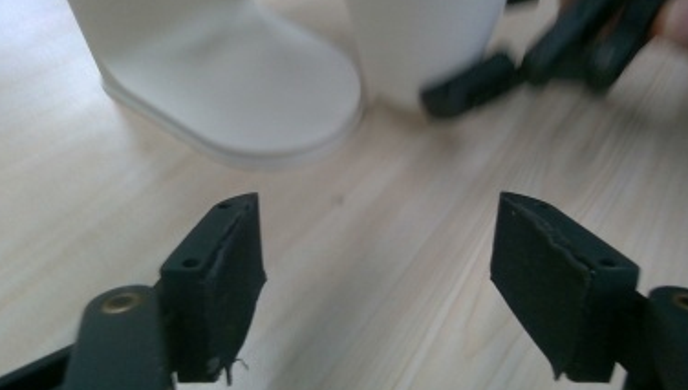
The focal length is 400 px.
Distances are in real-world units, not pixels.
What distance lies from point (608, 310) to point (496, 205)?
12.7 centimetres

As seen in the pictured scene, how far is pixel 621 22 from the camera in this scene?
0.15 metres

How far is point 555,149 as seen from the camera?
22.1 centimetres

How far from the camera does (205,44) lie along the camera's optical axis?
21.9 centimetres

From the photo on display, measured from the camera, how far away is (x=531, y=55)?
0.508 feet

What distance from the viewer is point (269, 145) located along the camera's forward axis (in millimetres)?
185

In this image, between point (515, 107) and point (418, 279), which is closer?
point (418, 279)

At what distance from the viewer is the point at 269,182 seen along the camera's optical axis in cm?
18.6

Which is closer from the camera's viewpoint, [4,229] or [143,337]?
[143,337]

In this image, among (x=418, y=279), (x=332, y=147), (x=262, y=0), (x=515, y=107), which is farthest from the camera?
(x=262, y=0)

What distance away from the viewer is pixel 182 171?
185 millimetres

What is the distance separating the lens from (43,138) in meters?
0.19

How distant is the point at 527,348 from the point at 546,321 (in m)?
0.09

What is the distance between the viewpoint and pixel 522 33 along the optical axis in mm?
291

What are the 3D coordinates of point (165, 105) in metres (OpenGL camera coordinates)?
(-0.087, 0.044, -0.190)

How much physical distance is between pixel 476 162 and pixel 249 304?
0.15m

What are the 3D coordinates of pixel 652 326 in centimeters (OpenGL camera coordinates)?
(4.9, -2.1, -6.3)

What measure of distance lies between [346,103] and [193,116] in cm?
7.7

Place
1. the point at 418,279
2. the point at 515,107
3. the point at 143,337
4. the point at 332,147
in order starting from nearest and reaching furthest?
the point at 143,337 < the point at 418,279 < the point at 332,147 < the point at 515,107

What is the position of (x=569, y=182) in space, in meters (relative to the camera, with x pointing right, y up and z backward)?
(0.117, 0.007, -0.207)

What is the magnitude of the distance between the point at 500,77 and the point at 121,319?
0.15 m

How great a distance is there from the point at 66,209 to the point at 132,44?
8.8 cm

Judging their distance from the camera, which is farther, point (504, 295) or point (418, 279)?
point (418, 279)
